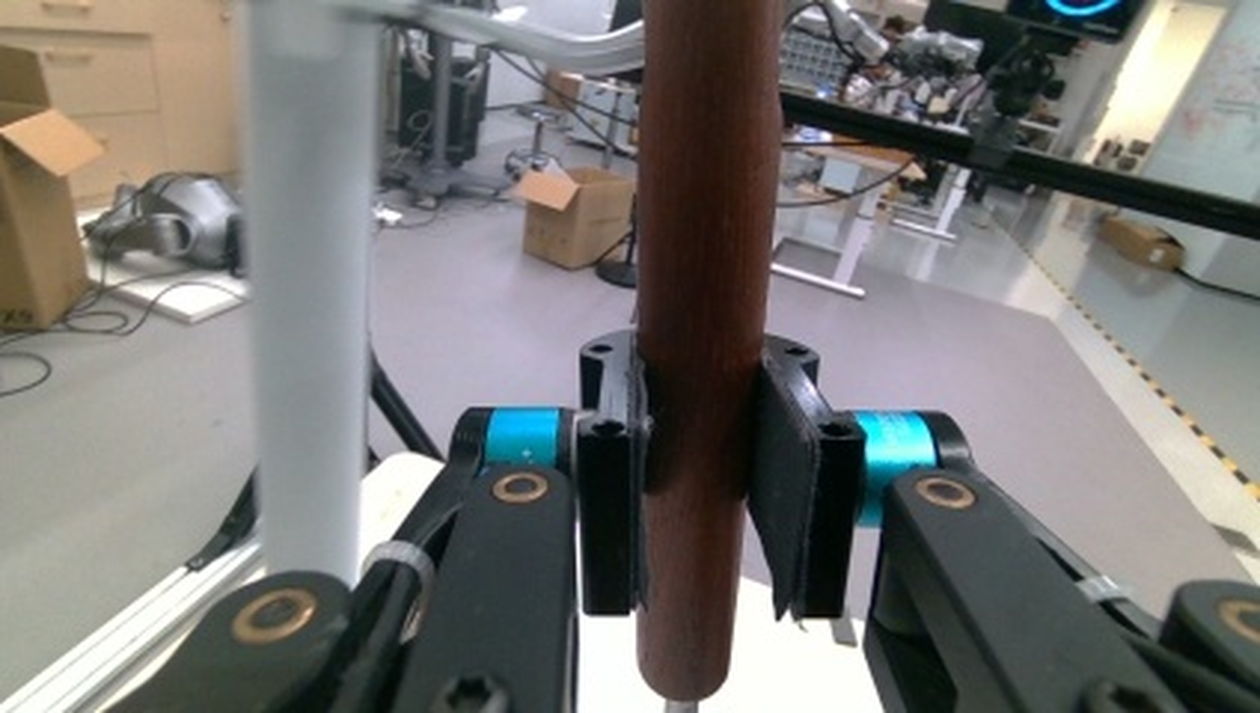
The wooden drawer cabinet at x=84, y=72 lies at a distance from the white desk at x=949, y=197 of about 524.8 centimeters.
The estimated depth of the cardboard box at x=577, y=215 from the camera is 268.9 centimeters.
